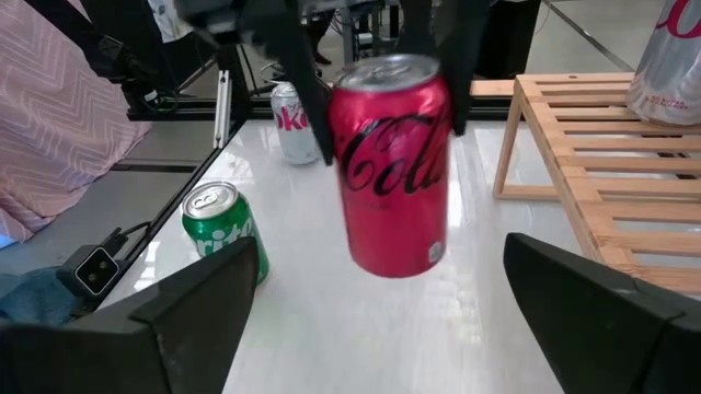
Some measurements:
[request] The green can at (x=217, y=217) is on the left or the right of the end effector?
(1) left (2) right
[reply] 1
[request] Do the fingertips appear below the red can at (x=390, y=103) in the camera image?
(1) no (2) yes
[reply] 2
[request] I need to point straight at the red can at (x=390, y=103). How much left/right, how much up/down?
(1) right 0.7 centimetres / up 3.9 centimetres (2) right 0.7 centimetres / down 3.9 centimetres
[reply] 1
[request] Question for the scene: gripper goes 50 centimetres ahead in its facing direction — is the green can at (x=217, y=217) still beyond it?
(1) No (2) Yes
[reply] 1
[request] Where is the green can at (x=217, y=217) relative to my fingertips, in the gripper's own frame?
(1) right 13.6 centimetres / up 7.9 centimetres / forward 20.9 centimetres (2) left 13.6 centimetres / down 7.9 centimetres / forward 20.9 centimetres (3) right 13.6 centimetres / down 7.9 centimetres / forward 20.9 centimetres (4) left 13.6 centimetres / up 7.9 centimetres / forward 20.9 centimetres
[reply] 2
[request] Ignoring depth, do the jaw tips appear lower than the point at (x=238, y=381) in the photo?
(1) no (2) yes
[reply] 1
